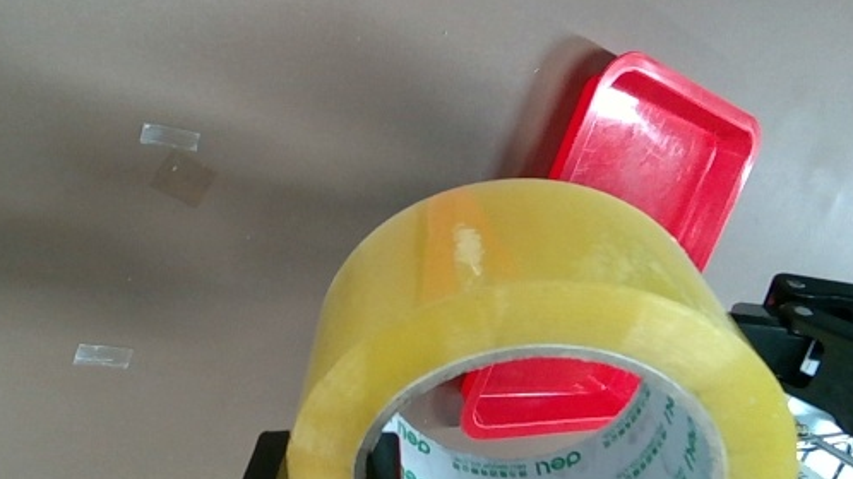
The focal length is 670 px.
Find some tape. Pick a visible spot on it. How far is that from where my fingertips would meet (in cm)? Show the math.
Where the fingertips would meet: pixel (328, 470), depth ≈ 16.4 cm
Tape: pixel (499, 271), depth ≈ 12.3 cm
Forward = object depth - fingertip depth = 12.3 - 16.4 = -4.1 cm
Right of the fingertips ≈ 3.4 cm
Down from the fingertips ≈ -5.3 cm
Straight-line distance = √(forward² + right² + down²) = √((-4.1)² + 3.4² + (-5.3)²) = 7.5 cm
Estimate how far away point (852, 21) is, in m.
0.718
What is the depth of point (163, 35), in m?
0.335
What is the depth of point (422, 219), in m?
0.152
